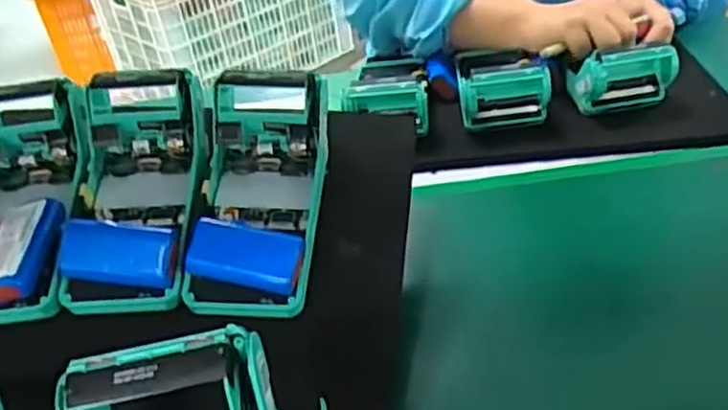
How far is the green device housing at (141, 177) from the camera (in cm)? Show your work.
Opposite edges: (154, 69), (120, 314)
Real span ≈ 16.4 cm
Span in pixels = √((154 − 120)² + (314 − 69)²) = 247 px
Focal length ≈ 710 px
Distance = focal length × real span / span in pixels = 710 × 16.4 / 247 = 47.1 cm
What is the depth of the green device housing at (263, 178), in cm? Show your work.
Opposite edges: (279, 71), (240, 316)
Real span ≈ 16.2 cm
Span in pixels = √((279 − 240)² + (316 − 71)²) = 248 px
Distance = focal length × real span / span in pixels = 710 × 16.2 / 248 = 46.4 cm
